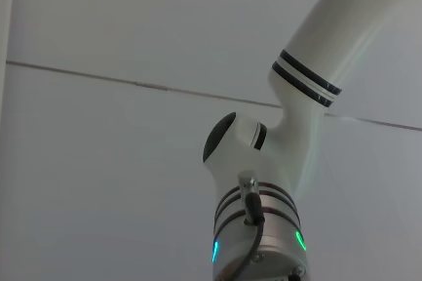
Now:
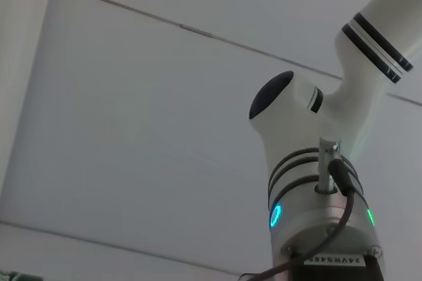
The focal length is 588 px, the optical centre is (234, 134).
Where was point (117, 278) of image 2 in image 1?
out of view
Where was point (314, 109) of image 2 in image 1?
[257, 146]
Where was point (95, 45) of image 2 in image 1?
[57, 116]
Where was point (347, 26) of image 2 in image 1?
[276, 64]
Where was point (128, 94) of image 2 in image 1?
[96, 158]
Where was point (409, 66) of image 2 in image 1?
[337, 90]
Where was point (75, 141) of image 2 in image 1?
[52, 212]
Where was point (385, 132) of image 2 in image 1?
[348, 155]
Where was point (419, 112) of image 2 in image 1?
[377, 132]
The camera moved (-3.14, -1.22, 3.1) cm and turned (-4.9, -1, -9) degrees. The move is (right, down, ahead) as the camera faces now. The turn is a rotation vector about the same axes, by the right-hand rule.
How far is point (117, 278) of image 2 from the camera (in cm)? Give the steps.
Same point in image 1: out of view, so can't triangulate
Estimated depth ≈ 84.2 cm
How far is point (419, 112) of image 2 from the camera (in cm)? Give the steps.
Same point in image 1: (377, 132)
Lens distortion: small
With the camera's turn undone = (377, 132) rotated by (4.9, 1, 9) degrees = (391, 105)
Shift in x = 391 - 419 = -28 px
Pixels from centre = 391 - 234 = 157 px
Depth = (focal length * move right - pixels from centre * move ahead) / shift = (588 * (-3.14) - 157 * 3.1) / (-28) = (-1846.32 - 486.7) / (-28) = -2333.02 / (-28) = 83.3 cm
